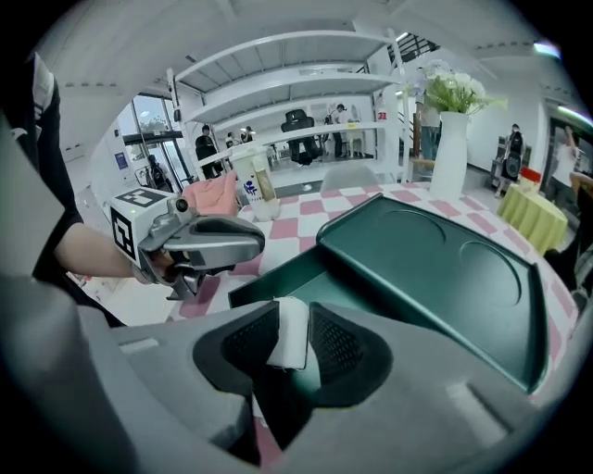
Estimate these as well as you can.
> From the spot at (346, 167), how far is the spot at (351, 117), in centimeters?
419.3 centimeters.
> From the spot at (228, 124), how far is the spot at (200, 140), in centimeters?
426.4 centimeters.
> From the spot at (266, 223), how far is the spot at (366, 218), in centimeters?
25.2 centimeters.
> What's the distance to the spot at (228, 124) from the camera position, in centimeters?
442.5 centimeters.
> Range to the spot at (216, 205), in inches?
41.6 inches.
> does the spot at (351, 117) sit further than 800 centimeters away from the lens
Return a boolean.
False
